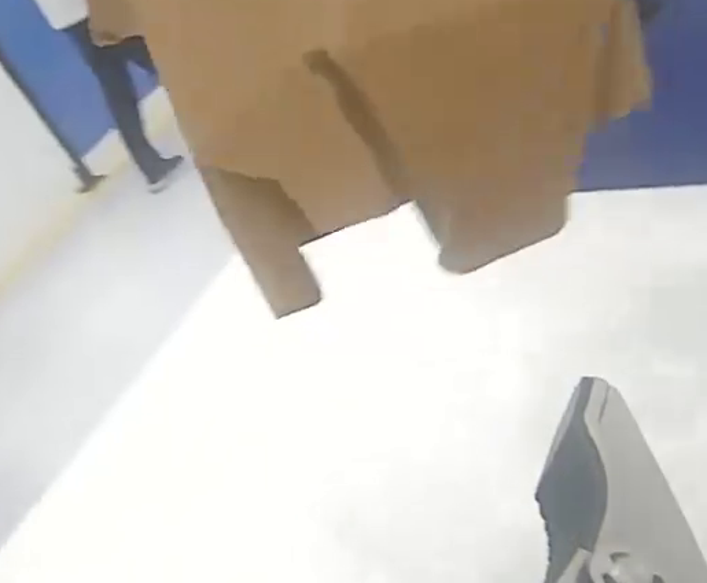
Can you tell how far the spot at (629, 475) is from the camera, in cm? 10.5 cm
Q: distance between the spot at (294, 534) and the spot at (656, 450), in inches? 9.4 in
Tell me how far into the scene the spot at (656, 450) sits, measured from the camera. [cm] 40.9 cm
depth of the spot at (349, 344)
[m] 0.590 m
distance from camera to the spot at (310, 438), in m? 0.523 m
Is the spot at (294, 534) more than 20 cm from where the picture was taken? Yes
